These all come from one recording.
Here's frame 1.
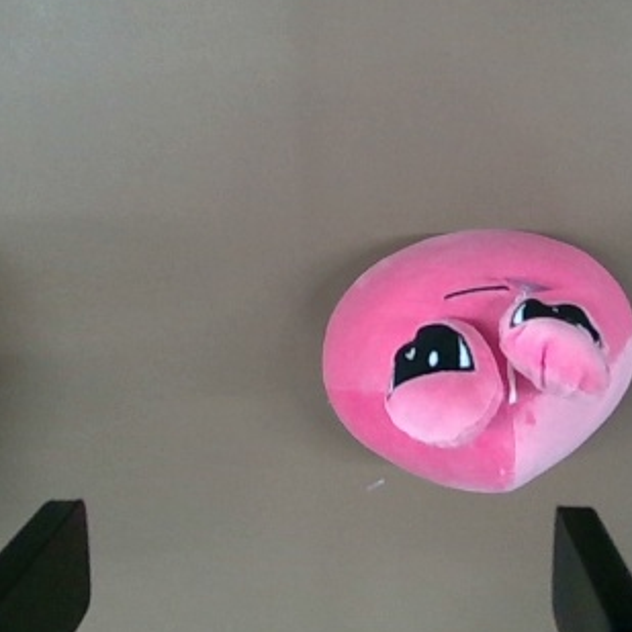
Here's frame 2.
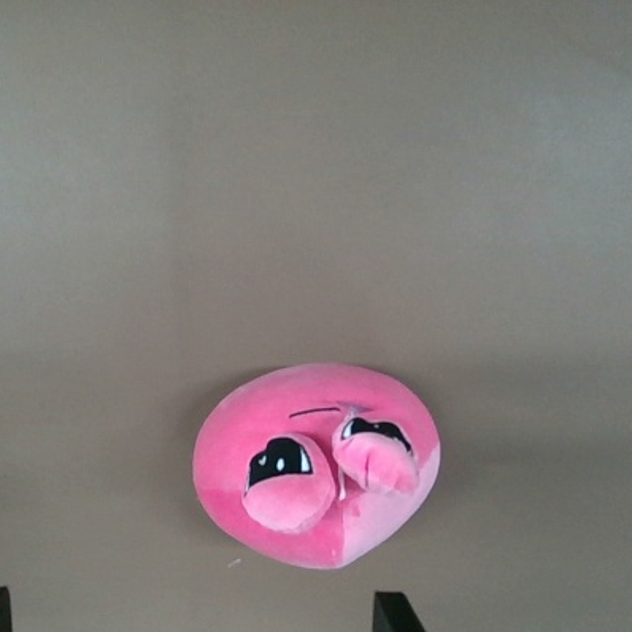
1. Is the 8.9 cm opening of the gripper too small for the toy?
Yes
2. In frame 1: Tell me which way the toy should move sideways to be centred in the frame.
left
